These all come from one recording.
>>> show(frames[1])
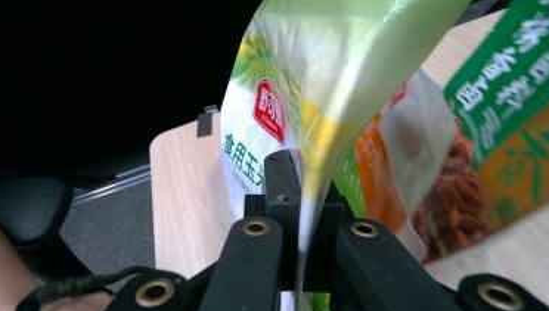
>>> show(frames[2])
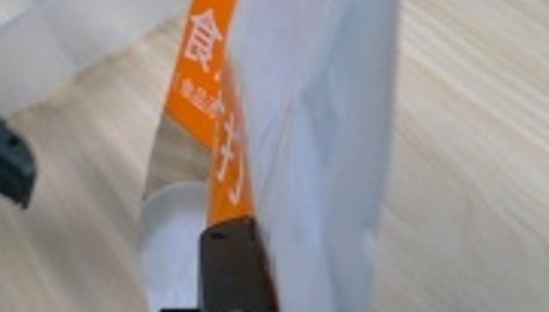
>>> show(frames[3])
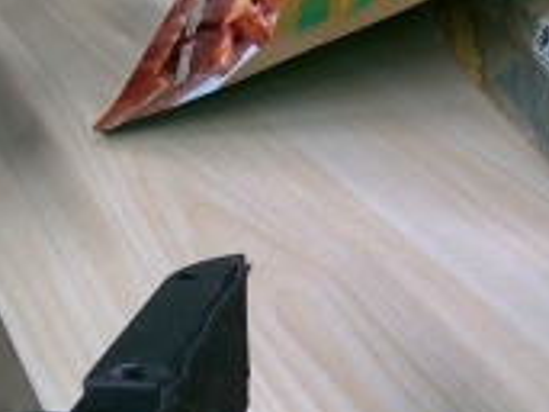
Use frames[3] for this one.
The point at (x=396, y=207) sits 0.192 meters from the camera.
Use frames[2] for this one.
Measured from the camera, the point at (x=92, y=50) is 0.314 meters away.
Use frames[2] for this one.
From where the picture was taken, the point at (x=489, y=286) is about 0.228 meters away.
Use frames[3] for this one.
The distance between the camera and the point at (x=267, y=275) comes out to 0.198 meters.
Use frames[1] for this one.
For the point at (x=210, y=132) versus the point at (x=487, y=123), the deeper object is the point at (x=210, y=132).
